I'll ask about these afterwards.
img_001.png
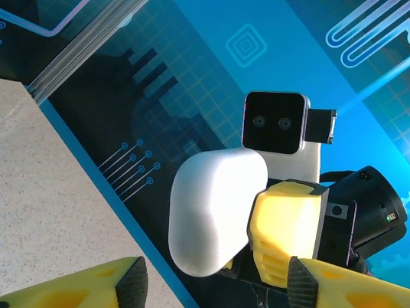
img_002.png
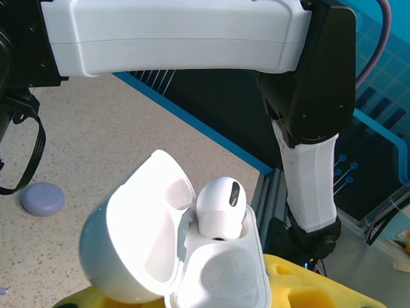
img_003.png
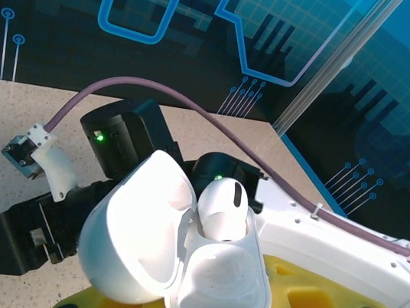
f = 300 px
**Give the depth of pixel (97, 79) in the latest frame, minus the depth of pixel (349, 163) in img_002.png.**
-11.6cm

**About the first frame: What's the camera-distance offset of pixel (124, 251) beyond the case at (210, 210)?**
around 55.1cm

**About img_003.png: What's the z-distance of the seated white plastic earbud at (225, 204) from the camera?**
around 8.0cm

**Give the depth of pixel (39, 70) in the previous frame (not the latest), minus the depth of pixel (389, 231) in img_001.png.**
-5.2cm

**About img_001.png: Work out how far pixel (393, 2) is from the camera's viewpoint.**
around 60.3cm

